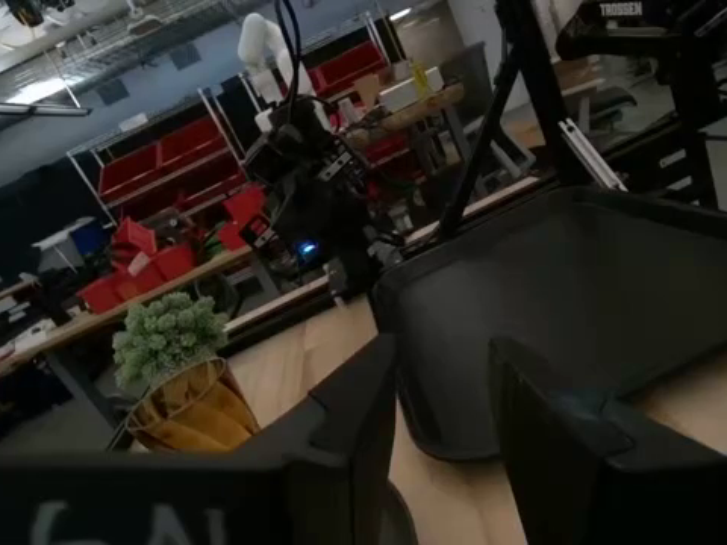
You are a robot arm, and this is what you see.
**Question:** distance camera the spot at pixel (29, 146)
Measure in cm. Use a full sentence.
**Answer:** The estimated depth of the spot at pixel (29, 146) from the camera is 448 centimeters.

**Question:** distance camera the spot at pixel (480, 421)
Measure in cm. Use a full sentence.
**Answer:** The estimated depth of the spot at pixel (480, 421) from the camera is 39 centimeters.

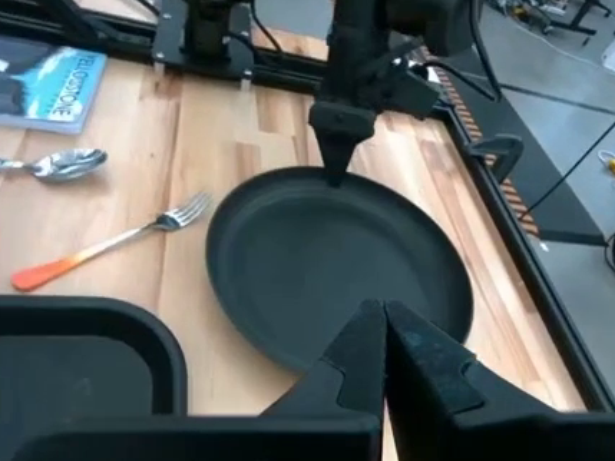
**Question:** distance camera the spot at pixel (568, 47)
Measure in cm. Use a full sentence.
**Answer:** The estimated depth of the spot at pixel (568, 47) from the camera is 406 centimeters.

**Question:** distance camera the spot at pixel (372, 274)
Measure in cm. Use a full sentence.
**Answer:** The estimated depth of the spot at pixel (372, 274) from the camera is 46 centimeters.

